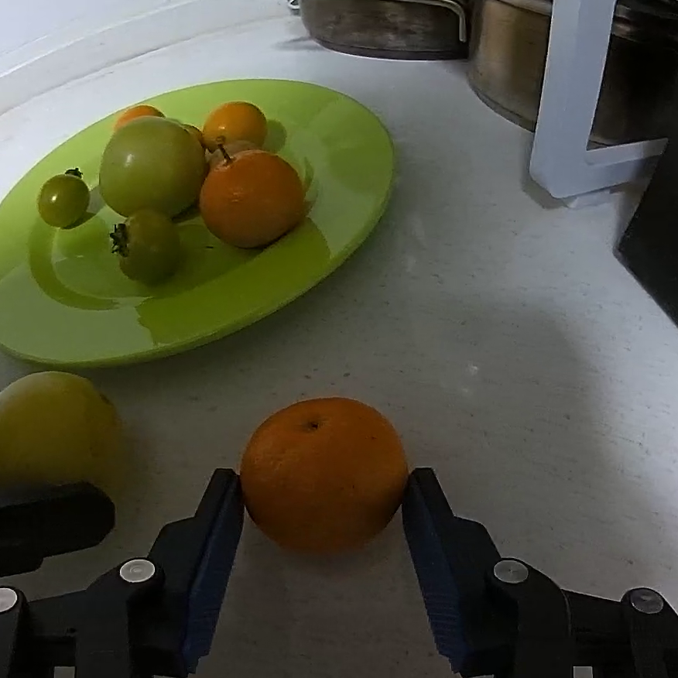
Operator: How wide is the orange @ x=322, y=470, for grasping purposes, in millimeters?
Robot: Just about 40 millimeters.
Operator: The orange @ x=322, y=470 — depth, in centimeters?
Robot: Somewhere near 10.3 centimeters.
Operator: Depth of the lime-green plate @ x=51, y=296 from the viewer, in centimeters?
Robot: About 18.4 centimeters from the camera.
